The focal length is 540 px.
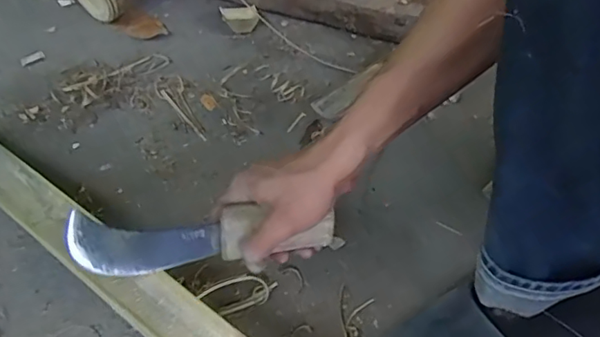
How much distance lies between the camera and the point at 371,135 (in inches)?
17.37

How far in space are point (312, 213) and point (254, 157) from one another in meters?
0.224

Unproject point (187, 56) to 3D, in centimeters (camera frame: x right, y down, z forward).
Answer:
(-15.3, -15.2, 74.0)

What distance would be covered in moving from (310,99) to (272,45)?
0.117 metres

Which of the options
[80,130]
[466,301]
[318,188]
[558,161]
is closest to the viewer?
[558,161]

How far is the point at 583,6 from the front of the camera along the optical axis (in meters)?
0.210

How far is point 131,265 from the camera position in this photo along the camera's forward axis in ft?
1.494

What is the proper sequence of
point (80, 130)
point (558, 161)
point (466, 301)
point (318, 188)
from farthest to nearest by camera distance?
point (80, 130) > point (466, 301) > point (318, 188) > point (558, 161)

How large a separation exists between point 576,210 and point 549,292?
66 mm

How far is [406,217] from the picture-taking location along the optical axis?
2.047ft

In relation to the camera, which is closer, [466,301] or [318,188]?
[318,188]

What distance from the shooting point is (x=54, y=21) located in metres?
0.768

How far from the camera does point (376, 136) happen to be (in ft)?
1.459

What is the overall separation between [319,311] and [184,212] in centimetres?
19.0

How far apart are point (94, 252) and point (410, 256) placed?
318 millimetres

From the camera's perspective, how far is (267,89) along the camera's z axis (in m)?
0.712

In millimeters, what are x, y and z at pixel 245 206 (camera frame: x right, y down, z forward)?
(-47, 33, 465)

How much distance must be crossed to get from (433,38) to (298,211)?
0.176 m

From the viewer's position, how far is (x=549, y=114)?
254 millimetres

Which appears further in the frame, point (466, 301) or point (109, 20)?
point (109, 20)

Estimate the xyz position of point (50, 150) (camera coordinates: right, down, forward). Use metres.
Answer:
(-0.298, -0.022, 0.647)

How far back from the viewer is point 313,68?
737 millimetres

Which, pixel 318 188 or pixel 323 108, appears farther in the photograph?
pixel 323 108
